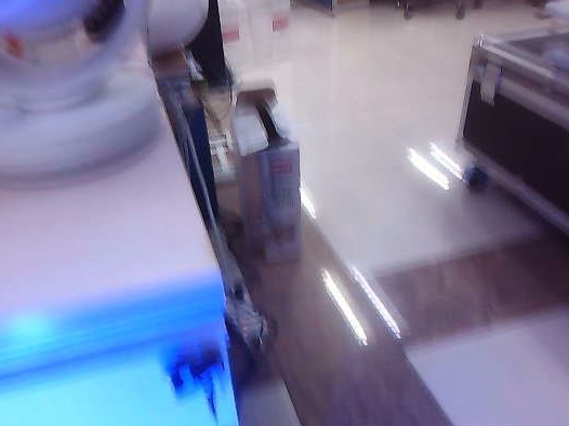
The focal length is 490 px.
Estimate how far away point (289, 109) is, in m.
2.632
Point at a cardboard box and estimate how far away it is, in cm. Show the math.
Location: (268, 172)
Opposite edges: (260, 86), (277, 260)
Span in the image = sqrt((277 - 260)**2 + (260 - 86)**2) = 175 px
Real span ~ 54.5 cm
Depth = focal length * real span / span in the image = 490 * 54.5 / 175 = 152.6 cm
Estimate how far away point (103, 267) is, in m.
0.359
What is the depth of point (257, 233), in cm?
154.8
